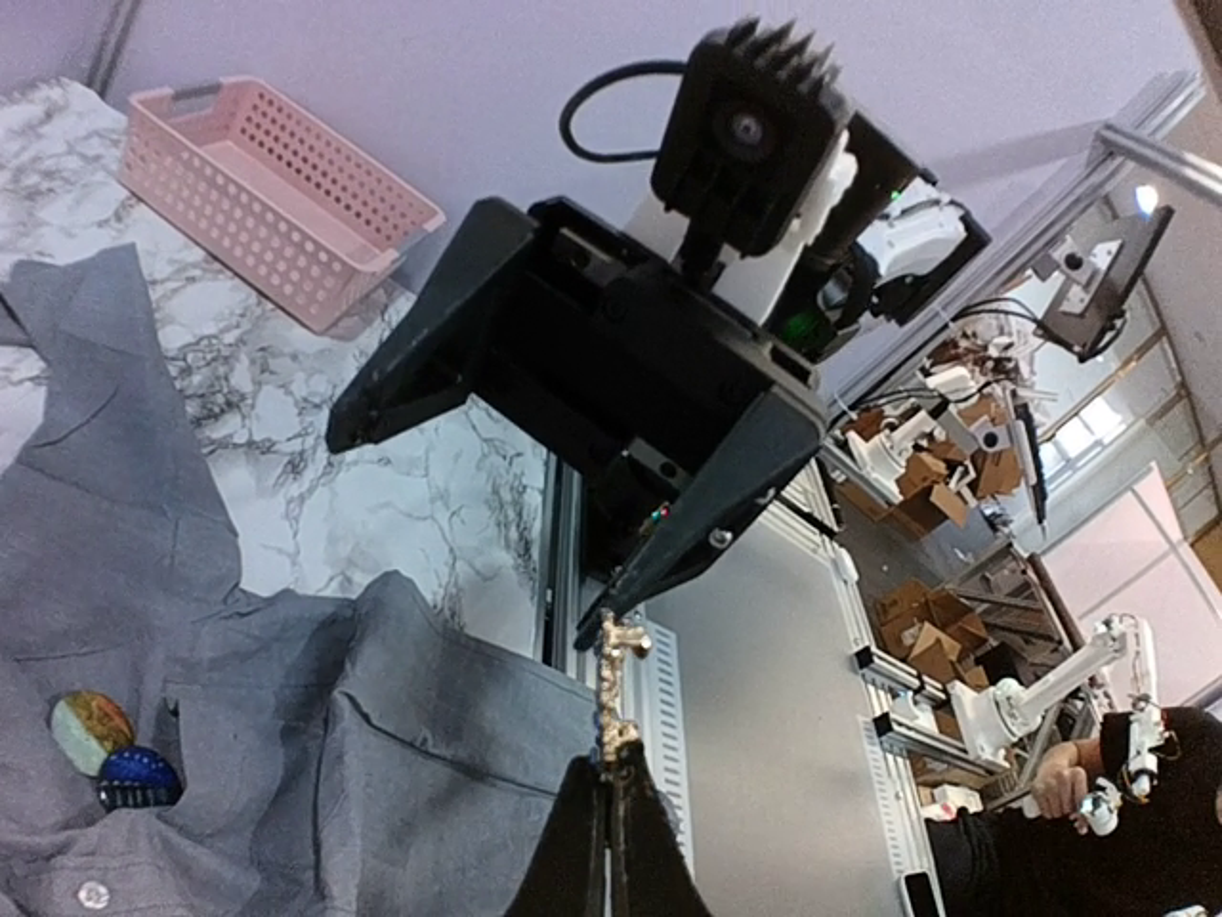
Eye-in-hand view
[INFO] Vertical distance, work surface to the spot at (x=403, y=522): 0.0cm.
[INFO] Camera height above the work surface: 35.9cm.
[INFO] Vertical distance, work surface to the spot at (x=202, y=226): 2.0cm.
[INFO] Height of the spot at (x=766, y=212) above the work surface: 34.7cm.
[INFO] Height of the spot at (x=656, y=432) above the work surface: 27.5cm.
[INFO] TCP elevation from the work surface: 28.3cm.
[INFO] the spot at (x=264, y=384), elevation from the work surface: 0.0cm.
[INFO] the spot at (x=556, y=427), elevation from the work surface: 25.3cm.
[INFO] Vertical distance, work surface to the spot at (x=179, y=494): 2.0cm.
